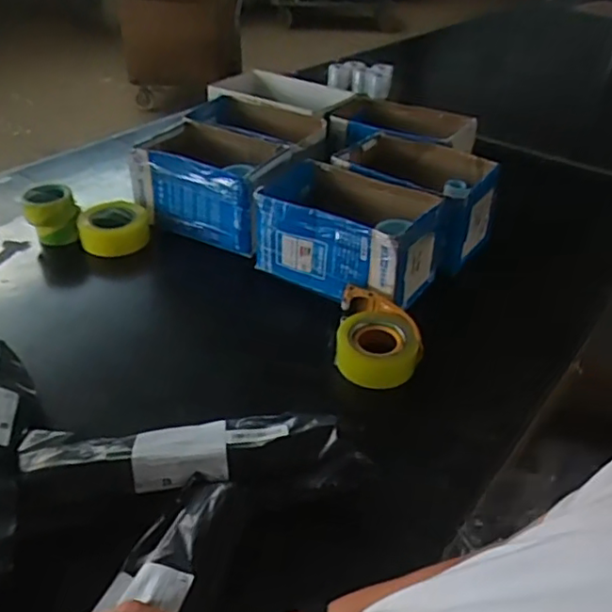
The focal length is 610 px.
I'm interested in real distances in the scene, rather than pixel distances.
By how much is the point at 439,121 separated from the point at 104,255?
78.7 centimetres

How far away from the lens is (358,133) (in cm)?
130.1

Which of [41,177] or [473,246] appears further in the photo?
[41,177]

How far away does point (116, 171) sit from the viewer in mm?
1405

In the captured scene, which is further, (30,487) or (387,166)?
(387,166)

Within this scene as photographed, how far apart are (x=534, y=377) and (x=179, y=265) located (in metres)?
0.977

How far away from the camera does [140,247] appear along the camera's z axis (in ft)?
3.848

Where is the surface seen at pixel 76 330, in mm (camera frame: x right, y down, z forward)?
(-352, 37, 939)

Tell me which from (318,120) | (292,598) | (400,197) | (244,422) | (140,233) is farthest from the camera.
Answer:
(318,120)

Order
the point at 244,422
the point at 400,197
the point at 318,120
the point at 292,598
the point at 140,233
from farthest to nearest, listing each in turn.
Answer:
the point at 318,120
the point at 140,233
the point at 400,197
the point at 244,422
the point at 292,598

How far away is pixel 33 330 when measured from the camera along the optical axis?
0.924 metres

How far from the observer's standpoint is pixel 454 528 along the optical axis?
683mm

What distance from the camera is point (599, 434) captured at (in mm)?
1476

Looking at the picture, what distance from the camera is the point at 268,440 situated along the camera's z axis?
68.9cm

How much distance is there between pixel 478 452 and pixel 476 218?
0.511 meters

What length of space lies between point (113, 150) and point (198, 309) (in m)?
0.637

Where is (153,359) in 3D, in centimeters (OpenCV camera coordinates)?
(-22.7, 7.9, 90.8)

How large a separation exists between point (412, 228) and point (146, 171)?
52.9 centimetres

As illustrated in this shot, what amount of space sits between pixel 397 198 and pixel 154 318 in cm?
46.4

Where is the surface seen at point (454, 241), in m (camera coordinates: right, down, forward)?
(0.258, -0.112, 1.066)

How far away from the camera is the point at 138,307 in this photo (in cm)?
101.6

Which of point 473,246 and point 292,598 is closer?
point 292,598

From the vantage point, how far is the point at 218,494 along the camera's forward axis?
0.628 m
